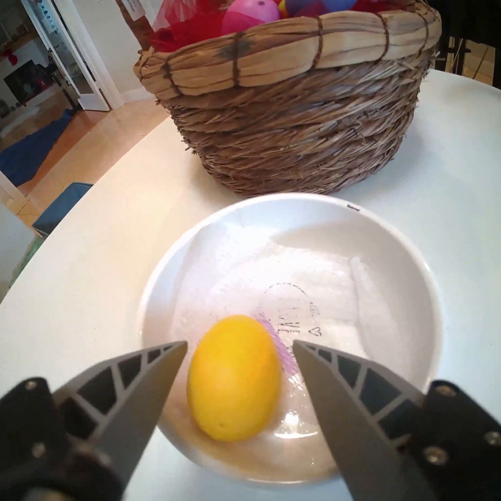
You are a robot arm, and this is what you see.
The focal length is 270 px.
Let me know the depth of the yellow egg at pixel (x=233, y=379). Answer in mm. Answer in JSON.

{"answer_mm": 104}

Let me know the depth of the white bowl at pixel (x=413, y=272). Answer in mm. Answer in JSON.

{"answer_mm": 114}

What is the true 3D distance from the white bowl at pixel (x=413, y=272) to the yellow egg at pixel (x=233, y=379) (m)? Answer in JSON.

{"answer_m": 0.091}

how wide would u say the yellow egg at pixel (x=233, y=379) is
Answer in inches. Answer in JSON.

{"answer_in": 1.6}

